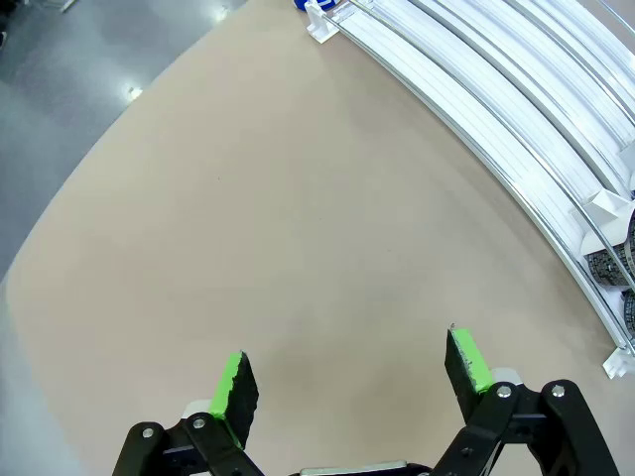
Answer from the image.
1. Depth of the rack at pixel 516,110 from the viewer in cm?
22.7cm.
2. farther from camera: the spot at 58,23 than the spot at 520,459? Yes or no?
Yes.
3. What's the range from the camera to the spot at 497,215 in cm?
23.0cm.
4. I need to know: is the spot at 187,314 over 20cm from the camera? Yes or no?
Yes.
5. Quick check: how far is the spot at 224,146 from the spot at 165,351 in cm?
17.7cm.
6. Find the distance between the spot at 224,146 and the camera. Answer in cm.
27.9cm.
